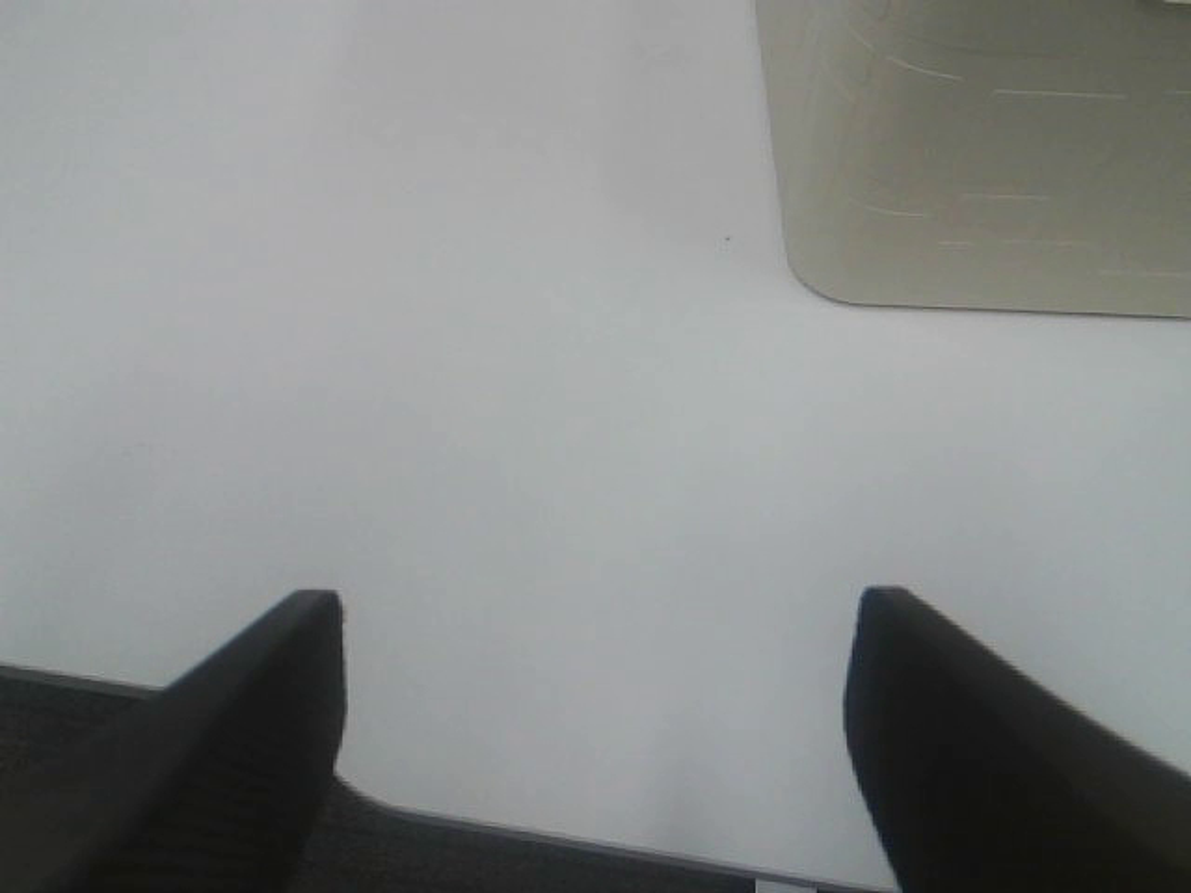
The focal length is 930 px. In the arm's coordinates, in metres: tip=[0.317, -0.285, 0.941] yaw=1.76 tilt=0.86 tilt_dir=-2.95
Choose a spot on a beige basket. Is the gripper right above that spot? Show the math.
Beige basket: at (977, 149)
Where the gripper would land: (585, 815)
Offset right in the image ≈ 0.145 m
Offset up in the image ≈ 0.220 m
Image right, in the arm's axes = (cos(yaw), sin(yaw)) = (cos(1.76), sin(1.76)) = (-0.188, 0.982)
Image up, in the arm's axes = (-sin(yaw), cos(yaw)) = (-0.982, -0.188)
Move = offset right · image right + offset up · image up = 0.145 · (-0.188, 0.982) + 0.220 · (-0.982, -0.188) = (-0.243, 0.101) m
New position = tip + move = (0.317, -0.285) + (-0.243, 0.101) = (0.074, -0.184) m
Distance to move = √((-0.243)² + 0.101²) = 0.263 m
Lined up (within 0.02 m)? 0.263 ≥ 0.02, so no
